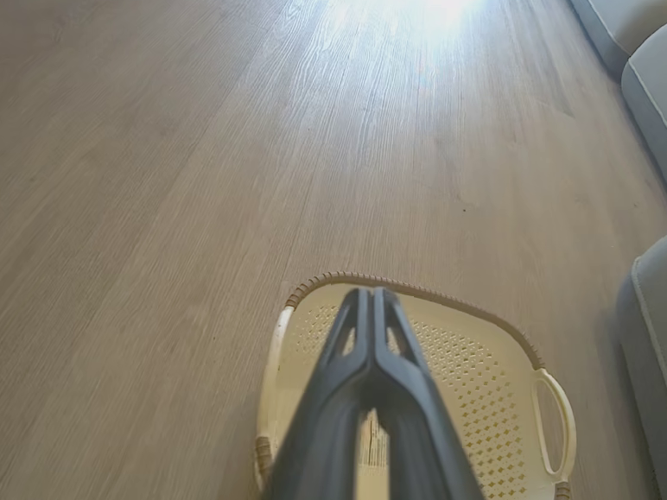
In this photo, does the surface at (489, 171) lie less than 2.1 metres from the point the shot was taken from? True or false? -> True
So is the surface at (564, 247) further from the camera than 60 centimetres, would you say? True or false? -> True
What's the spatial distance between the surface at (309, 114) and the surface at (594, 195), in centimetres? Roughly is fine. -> ~74 centimetres
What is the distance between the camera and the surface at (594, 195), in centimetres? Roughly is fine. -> ~100 centimetres
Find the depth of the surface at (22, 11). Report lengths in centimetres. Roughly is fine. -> ~76 centimetres
